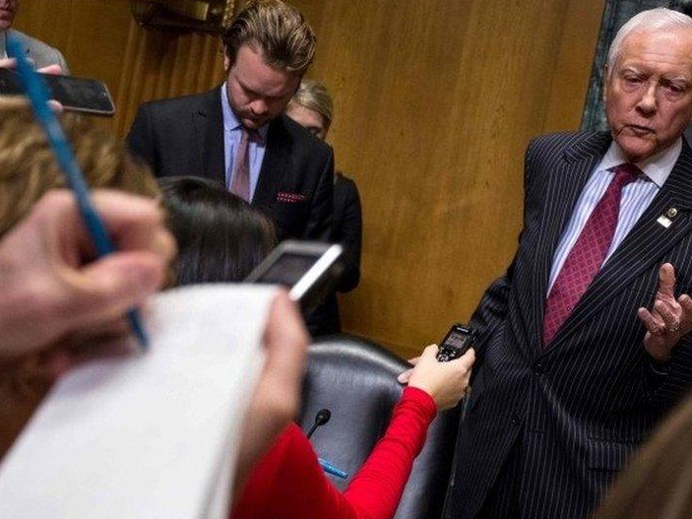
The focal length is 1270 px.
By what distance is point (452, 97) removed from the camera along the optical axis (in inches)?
149

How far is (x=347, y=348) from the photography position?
208 cm

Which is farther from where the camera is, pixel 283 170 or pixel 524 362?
pixel 283 170

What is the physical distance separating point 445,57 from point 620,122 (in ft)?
4.93

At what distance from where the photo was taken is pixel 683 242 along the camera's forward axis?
223 cm

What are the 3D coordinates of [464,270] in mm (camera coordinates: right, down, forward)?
(347, 32, 3736)

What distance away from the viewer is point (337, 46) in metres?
3.93

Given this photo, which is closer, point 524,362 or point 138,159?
point 138,159

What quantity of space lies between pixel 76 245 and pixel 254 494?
26.6 inches

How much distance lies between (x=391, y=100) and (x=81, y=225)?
11.1 feet

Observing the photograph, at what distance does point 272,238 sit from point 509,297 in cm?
130

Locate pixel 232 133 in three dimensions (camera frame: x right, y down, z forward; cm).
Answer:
(-25, -28, 279)

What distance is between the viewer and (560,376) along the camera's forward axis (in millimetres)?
2248

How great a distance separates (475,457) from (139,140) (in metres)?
0.99

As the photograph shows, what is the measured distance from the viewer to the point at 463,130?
148 inches

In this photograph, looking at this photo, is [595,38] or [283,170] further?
[595,38]

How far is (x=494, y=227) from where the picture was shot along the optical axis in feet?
12.1

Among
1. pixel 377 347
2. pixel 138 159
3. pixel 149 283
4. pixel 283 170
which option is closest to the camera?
pixel 149 283

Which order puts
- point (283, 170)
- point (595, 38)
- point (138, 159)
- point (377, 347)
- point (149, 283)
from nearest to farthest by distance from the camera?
point (149, 283) < point (138, 159) < point (377, 347) < point (283, 170) < point (595, 38)

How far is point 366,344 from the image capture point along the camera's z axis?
2100 mm

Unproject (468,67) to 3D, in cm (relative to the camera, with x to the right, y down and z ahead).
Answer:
(36, -57, 375)

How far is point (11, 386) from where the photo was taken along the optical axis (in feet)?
1.83

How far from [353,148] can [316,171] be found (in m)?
1.04
